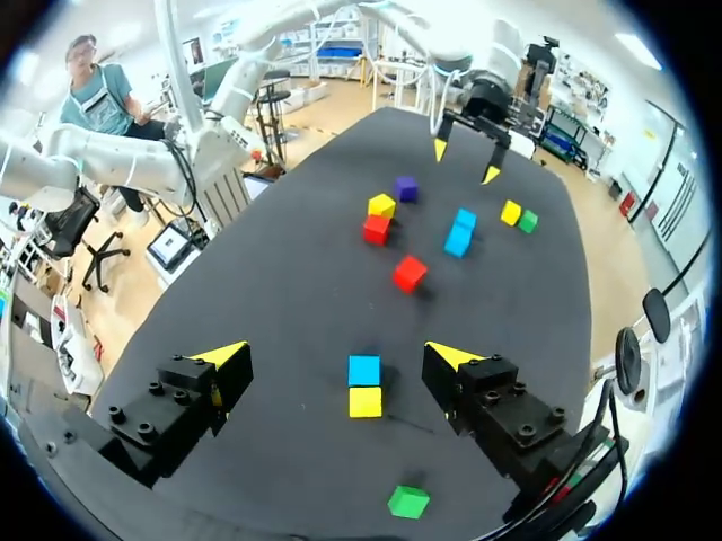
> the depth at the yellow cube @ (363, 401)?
201 millimetres
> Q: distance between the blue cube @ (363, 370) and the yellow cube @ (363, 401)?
33 millimetres
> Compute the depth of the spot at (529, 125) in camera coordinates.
1572 millimetres
